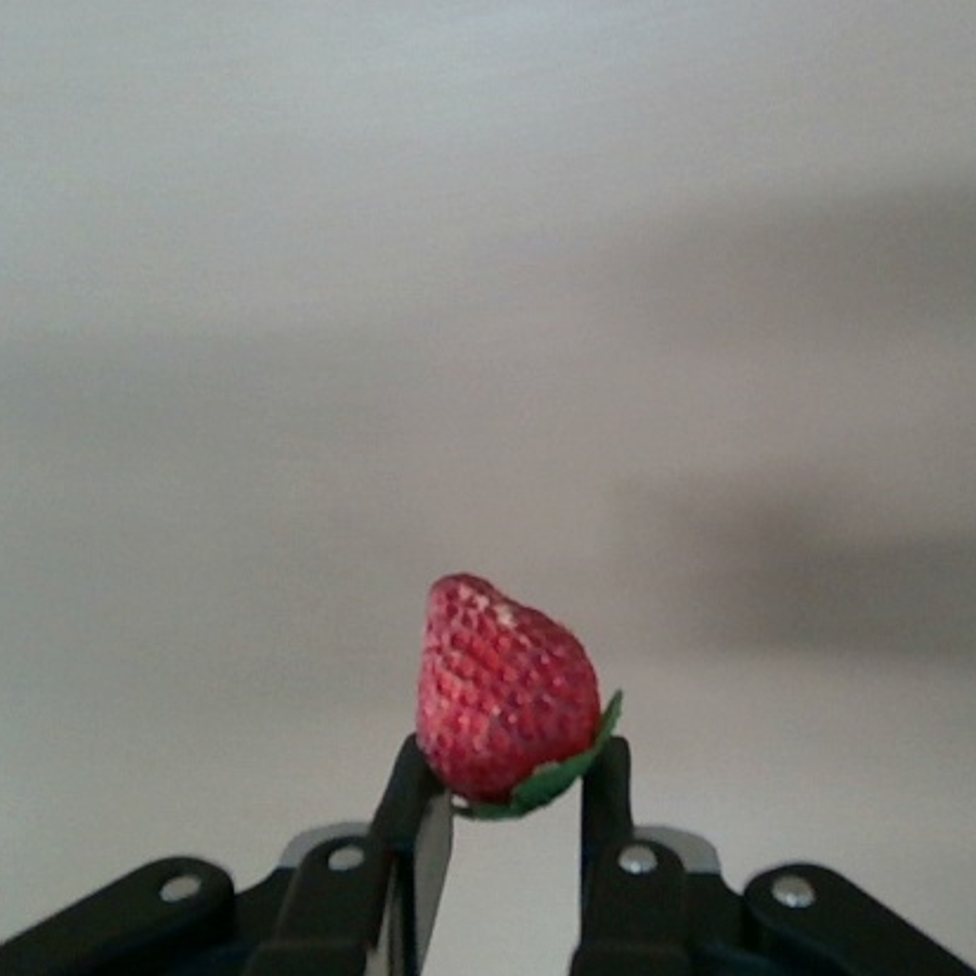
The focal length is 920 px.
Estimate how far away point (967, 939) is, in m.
0.26
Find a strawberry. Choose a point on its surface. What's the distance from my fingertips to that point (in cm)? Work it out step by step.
Where the fingertips would meet: at (520, 790), depth ~ 16.4 cm
Strawberry: at (513, 726), depth ~ 13.8 cm
Forward = object depth - fingertip depth = 13.8 - 16.4 = -2.6 cm
Right of the fingertips ~ 0.1 cm
Down from the fingertips ~ -1.9 cm
Total distance = sqrt(forward**2 + right**2 + down**2) = sqrt((-2.6)**2 + 0.1**2 + (-1.9)**2) = 3.2 cm
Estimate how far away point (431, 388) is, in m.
0.24
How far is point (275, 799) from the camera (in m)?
0.30
